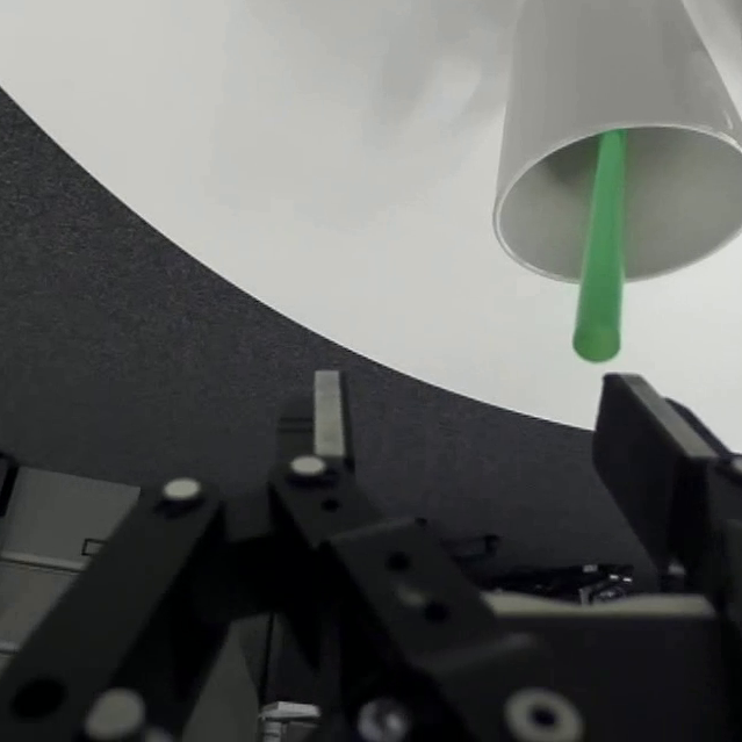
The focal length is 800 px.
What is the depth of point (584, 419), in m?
0.653
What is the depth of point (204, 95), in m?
0.391
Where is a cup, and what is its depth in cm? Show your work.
Position in the image: (612, 64)
Endpoints: (498, 174), (715, 69)
Span in pixels = sqrt((715 - 498)^2 + (174 - 69)^2) = 241 px
Real span ≈ 7.8 cm
Depth = focal length * real span / span in pixels = 800 * 7.8 / 241 = 25.9 cm
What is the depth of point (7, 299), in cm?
200.7
